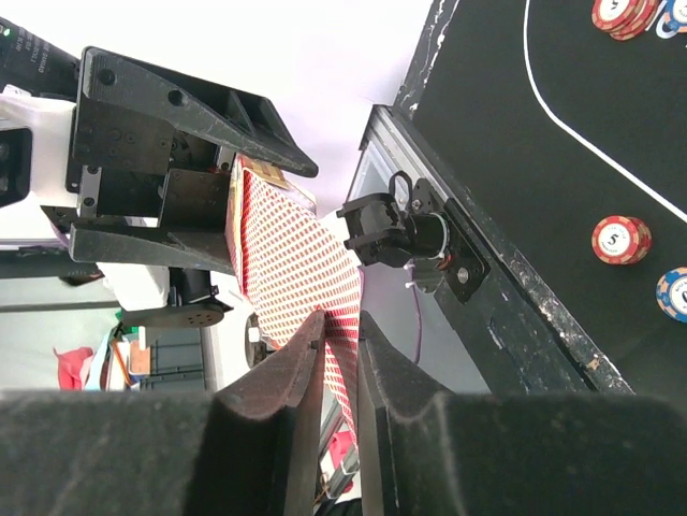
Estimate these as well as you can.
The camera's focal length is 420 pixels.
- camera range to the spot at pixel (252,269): 20.3 centimetres
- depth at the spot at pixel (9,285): 287.4 centimetres
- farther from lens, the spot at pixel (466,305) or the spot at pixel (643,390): the spot at pixel (466,305)
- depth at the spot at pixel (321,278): 14.6 centimetres
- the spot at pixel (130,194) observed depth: 26.0 centimetres
